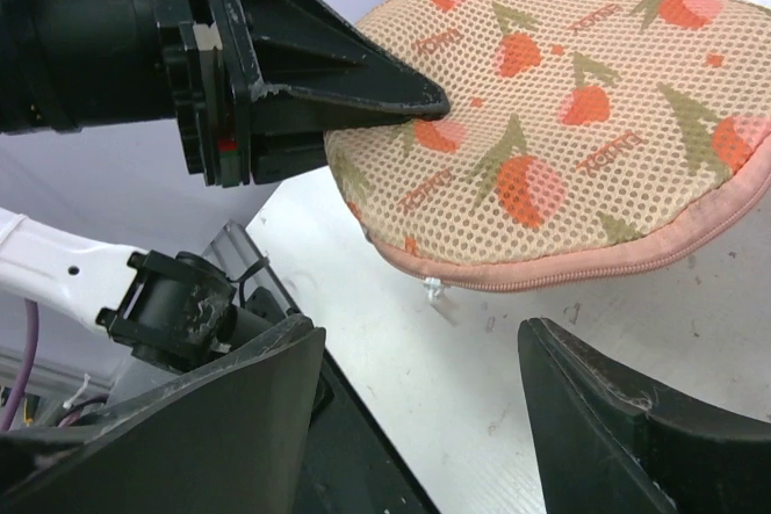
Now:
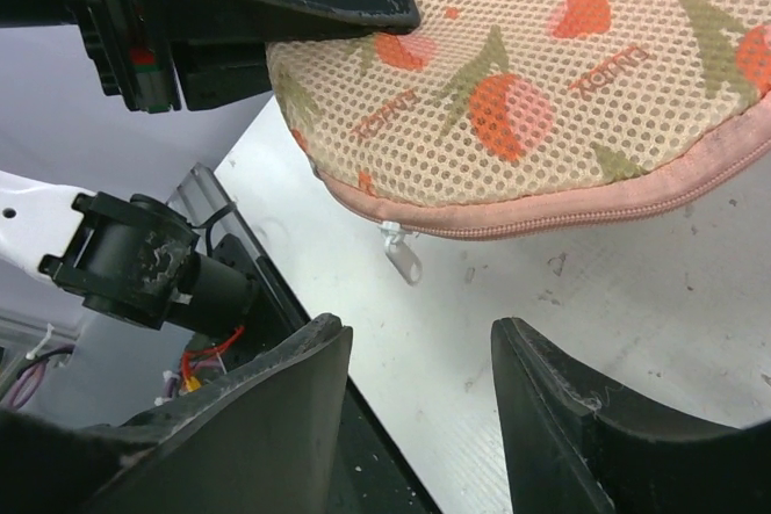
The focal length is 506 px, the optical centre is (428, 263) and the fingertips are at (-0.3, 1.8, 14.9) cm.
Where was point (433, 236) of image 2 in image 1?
[468, 289]
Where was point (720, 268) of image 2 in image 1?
[723, 315]
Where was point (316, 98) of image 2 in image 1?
[368, 176]
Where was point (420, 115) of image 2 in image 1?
[456, 190]
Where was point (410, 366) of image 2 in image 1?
[435, 411]
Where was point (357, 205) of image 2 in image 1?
[403, 265]
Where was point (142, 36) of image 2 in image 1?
[229, 130]
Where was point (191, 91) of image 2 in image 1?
[260, 169]
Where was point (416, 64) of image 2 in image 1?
[450, 147]
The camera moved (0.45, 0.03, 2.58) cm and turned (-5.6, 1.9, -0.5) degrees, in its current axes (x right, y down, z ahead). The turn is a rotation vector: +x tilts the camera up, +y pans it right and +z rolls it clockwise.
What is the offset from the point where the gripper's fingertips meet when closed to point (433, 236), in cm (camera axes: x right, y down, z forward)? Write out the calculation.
In image 1: (468, 289)
Lens distortion: small, but the shift is too small to rely on once the turn is undone
Estimated depth ≈ 13.4 cm
Right of the camera = (x − centre x) × depth ÷ focal length = (433 − 428) × 13.4 ÷ 506 = 0.1 cm
Down from the camera = (y − centre y) × depth ÷ focal length = (236 − 263) × 13.4 ÷ 506 = -0.7 cm
Offset = (right, down, depth) − fingertips = (0.1, -0.7, 13.4) − (-0.3, 1.8, 14.9) = (0.4, -2.5, -1.5) cm
Between the fingers? no
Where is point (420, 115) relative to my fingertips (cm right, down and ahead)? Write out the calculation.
In image 1: (456, 190)
Lens distortion: small
With the camera's turn undone = (456, 190) rotated by (5.6, -1.9, 0.5) degrees = (440, 139)
Disparity in y = 139 − 115 = 24 px
Pixels from centre = 139 − 263 = -124 px
Depth = (focal length × move down − pixels from centre × move ahead) ÷ disparity = (506 × 0.03 − (-124) × 2.58) ÷ 24 = (15.18 − (-319.92)) ÷ 24 = 335.1 ÷ 24 = 14.0 cm
Right of the camera = (x − centre x) × depth ÷ focal length = (420 − 428) × 14.0 ÷ 506 = -0.2 cm
Down from the camera = (y − centre y) × depth ÷ focal length = (115 − 263) × 14.0 ÷ 506 = -4.1 cm
Offset = (right, down, depth) − fingertips = (-0.2, -4.1, 14.0) − (-0.3, 1.8, 14.9) = (0.1, -5.9, -0.9) cm
Between the fingers? no
